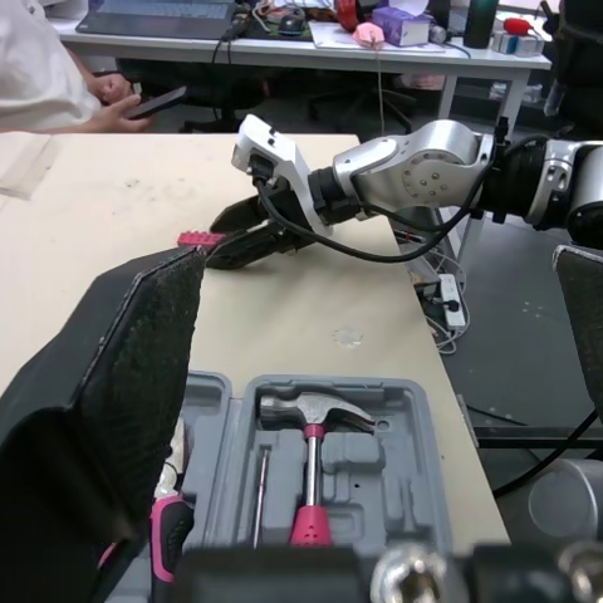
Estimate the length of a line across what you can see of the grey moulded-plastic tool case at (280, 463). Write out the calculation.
True size ≈ 14.0 cm
Edge pixels: (187, 461), (440, 468)
Apparent size = √((440 - 187)² + (468 - 461)²) = 253 px
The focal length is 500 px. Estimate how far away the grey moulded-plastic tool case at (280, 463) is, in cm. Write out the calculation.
Distance from the camera = focal length · true size / apparent size = 500 · 14.0 / 253 = 27.7 cm
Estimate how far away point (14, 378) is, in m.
0.06
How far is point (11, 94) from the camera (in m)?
0.84
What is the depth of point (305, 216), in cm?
41.7
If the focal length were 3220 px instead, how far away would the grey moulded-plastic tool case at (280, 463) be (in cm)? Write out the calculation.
Distance from the camera = focal length · true size / apparent size = 3220 · 14.0 / 253 = 178.2 cm
